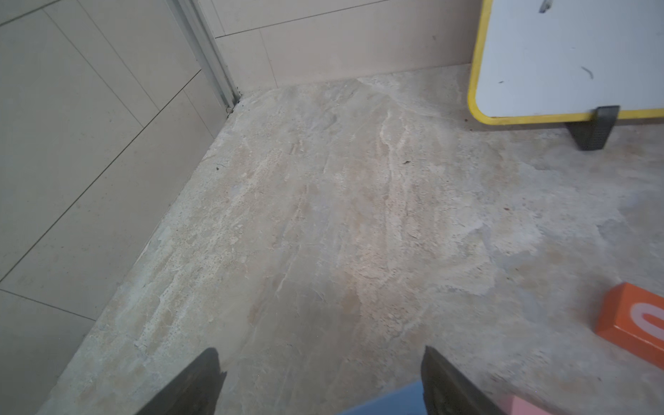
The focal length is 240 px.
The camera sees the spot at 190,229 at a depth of 24.6 cm.
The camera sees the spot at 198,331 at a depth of 17.4 cm.
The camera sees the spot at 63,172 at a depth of 22.8 cm.
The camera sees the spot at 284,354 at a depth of 15.4 cm.
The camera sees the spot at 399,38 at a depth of 36.0 cm.
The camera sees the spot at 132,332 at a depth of 18.4 cm.
